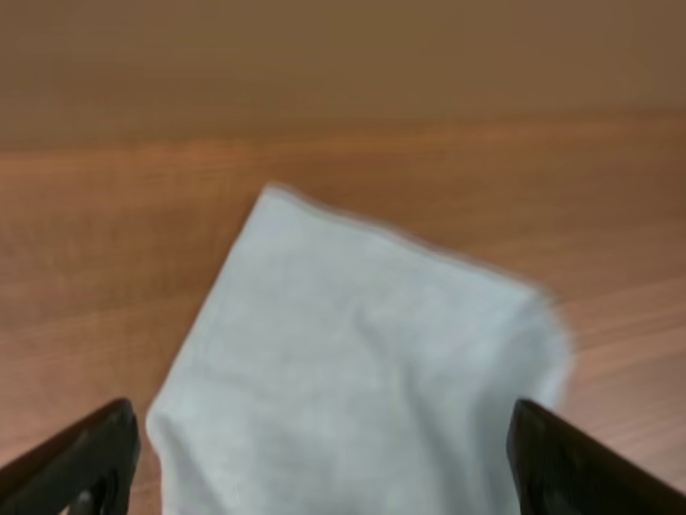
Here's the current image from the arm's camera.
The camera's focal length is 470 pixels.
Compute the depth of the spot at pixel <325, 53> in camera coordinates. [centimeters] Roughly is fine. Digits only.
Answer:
23
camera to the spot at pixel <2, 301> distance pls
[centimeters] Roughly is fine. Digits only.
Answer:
19
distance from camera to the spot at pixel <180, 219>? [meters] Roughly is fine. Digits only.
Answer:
0.23
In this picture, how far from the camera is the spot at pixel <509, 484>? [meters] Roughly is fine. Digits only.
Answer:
0.19
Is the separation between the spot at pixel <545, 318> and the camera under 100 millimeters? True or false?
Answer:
false
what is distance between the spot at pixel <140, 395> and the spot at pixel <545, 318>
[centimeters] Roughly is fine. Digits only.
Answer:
20
